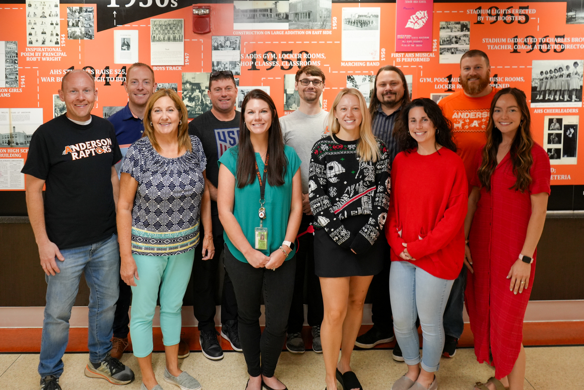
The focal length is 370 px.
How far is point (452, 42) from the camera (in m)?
3.227
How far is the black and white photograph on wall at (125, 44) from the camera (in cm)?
318.9
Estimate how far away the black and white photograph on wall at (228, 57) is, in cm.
320.1
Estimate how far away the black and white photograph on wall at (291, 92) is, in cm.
330.9
